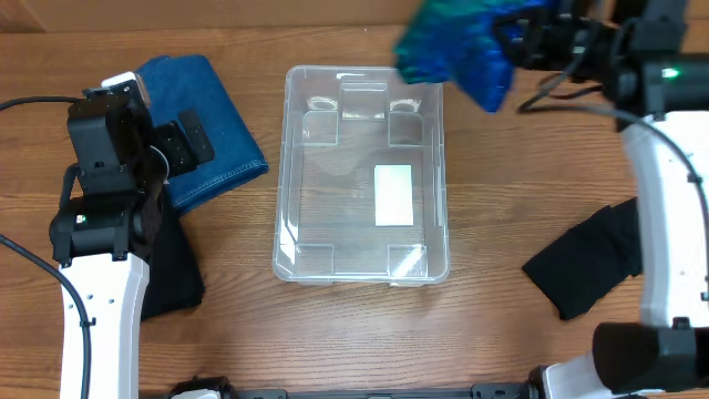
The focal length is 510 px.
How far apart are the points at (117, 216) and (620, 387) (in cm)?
47.7
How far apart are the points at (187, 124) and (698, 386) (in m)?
0.604
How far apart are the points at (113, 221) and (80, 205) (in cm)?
3.9
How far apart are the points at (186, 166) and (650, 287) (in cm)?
51.5
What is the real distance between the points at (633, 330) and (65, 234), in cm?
50.1
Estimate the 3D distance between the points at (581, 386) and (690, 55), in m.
0.371
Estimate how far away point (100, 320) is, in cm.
41.9
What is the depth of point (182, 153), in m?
0.617
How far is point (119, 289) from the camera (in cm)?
43.2
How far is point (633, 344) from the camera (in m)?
0.433
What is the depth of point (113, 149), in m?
0.477
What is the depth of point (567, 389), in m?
0.621
